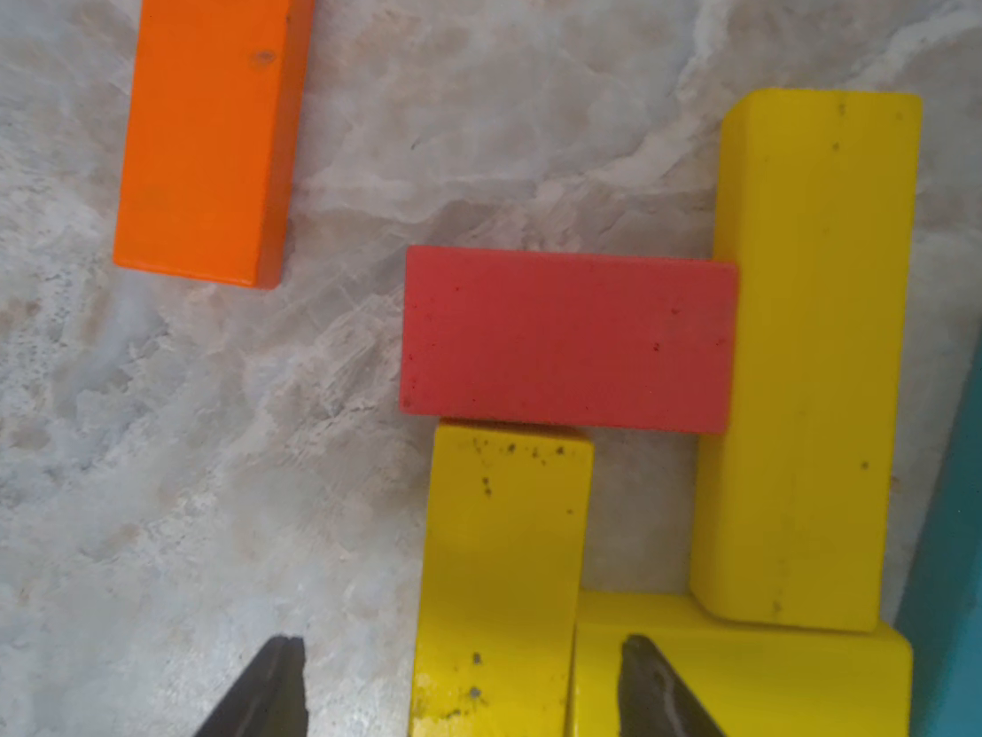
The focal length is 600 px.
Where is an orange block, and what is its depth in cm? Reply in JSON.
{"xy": [222, 24], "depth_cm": 11.5}
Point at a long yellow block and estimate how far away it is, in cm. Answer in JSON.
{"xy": [495, 615], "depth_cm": 11.6}
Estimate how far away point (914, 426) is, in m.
0.12
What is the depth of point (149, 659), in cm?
13.4
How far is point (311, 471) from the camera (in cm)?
13.1
